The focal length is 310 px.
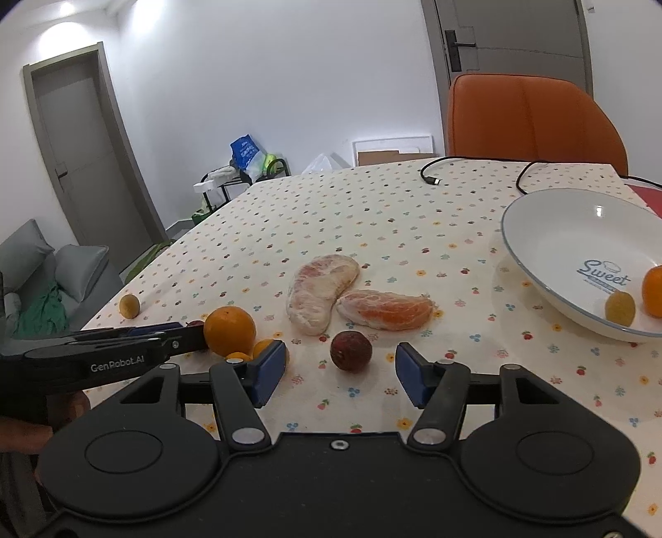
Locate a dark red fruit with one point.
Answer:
(351, 350)

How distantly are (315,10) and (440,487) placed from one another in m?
1.978

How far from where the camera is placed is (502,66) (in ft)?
3.811

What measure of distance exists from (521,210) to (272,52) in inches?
75.01

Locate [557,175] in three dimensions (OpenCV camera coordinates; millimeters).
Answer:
(333, -152, 371)

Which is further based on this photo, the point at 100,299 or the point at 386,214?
the point at 100,299

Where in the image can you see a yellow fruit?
[620, 306]

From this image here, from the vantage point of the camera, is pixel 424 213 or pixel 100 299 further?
pixel 100 299

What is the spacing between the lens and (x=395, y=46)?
1.310 meters

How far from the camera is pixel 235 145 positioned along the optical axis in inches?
68.55

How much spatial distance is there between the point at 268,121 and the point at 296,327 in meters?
1.940

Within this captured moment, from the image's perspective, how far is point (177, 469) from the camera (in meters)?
0.042

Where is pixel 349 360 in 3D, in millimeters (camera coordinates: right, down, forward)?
(5, 52, 184)

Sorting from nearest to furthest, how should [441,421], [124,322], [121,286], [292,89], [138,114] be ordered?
[441,421], [124,322], [121,286], [292,89], [138,114]

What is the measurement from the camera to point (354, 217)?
37.6 cm

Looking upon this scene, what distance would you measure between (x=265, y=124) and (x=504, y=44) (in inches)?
60.79

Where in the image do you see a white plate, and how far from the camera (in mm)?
[550,231], 244 mm

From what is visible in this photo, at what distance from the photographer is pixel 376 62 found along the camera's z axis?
4.582 feet

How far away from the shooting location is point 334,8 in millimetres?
1245

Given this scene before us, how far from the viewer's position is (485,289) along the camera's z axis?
8.83 inches
